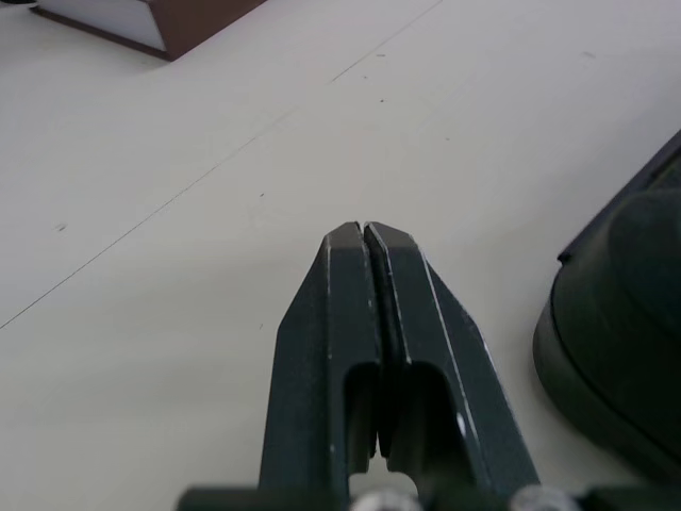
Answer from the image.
Q: Compared with point x=409, y=252, is the cream tabletop at x=160, y=235 closer to the camera?
A: no
Q: Compared with point x=28, y=311, is point x=242, y=153 closer to the camera?
A: no
Q: Compared with point x=372, y=258, is point x=106, y=244 closer to the camera?
A: no
Q: Compared with point x=44, y=294, is point x=329, y=78 closer to the camera?
A: no
Q: Roughly how far is point x=242, y=153 from the cream tabletop at x=160, y=235 in the actual scene (millimetres)? Answer in a sentence.
A: The estimated distance from the cream tabletop at x=160, y=235 to point x=242, y=153 is 65 mm.
Q: Checking: how far is point x=28, y=311 from point x=106, y=244 (millimetres)? Answer in a sentence.
A: The actual distance between point x=28, y=311 and point x=106, y=244 is close to 42 mm.
